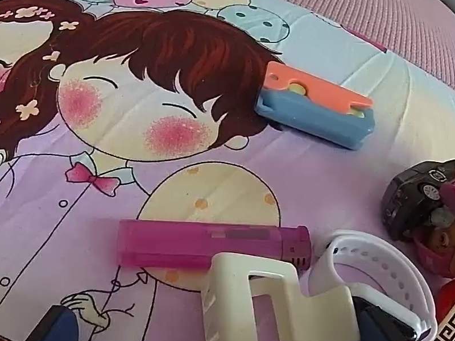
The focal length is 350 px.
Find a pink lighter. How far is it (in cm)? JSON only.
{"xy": [185, 246], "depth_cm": 13.6}
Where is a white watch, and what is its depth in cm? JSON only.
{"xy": [384, 256], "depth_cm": 14.3}
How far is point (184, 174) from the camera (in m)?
0.160
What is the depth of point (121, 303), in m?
0.125
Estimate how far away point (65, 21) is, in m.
0.197
